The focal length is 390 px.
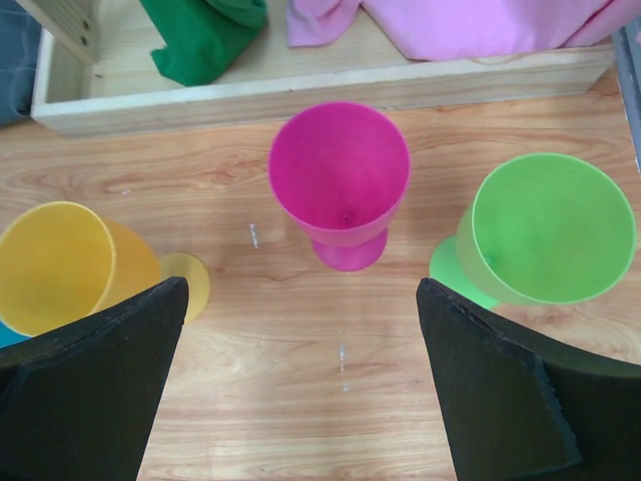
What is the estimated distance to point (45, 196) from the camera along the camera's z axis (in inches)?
17.15

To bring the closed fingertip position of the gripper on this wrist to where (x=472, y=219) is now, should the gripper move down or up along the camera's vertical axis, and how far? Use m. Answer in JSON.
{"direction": "up", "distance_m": 0.029}

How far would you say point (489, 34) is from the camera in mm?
384

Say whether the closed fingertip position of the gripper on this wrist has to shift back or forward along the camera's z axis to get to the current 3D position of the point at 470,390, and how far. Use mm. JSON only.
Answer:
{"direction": "back", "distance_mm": 48}

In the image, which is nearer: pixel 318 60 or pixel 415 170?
pixel 415 170

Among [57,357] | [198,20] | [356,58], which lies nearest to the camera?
[57,357]

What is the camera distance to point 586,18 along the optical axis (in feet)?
1.043

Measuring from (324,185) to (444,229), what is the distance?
0.472ft

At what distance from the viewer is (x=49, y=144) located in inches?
17.74

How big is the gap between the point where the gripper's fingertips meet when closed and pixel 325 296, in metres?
0.229

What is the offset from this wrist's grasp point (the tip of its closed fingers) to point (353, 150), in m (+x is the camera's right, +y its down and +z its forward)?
(0.031, -0.080, 0.124)

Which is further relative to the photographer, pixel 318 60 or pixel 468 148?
pixel 318 60

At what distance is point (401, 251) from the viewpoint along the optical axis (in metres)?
0.376

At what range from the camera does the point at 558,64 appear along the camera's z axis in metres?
0.348

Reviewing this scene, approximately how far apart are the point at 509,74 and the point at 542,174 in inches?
6.98

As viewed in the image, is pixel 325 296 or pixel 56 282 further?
pixel 325 296

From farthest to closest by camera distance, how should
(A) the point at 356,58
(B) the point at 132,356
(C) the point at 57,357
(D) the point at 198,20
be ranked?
(A) the point at 356,58 → (D) the point at 198,20 → (B) the point at 132,356 → (C) the point at 57,357

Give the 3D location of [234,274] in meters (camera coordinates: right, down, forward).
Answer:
(-0.083, 0.036, 0.390)

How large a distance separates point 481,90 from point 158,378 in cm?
38.4

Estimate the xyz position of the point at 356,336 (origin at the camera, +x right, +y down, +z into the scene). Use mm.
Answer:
(36, 91, 363)

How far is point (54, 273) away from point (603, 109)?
0.510 metres

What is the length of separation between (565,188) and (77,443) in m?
0.262

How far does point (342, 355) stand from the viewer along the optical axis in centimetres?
36.1

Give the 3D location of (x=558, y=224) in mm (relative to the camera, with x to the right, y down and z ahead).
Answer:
(159, -9, 255)

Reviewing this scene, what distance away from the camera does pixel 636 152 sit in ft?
1.220

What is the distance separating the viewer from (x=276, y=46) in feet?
1.440

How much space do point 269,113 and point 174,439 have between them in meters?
0.333
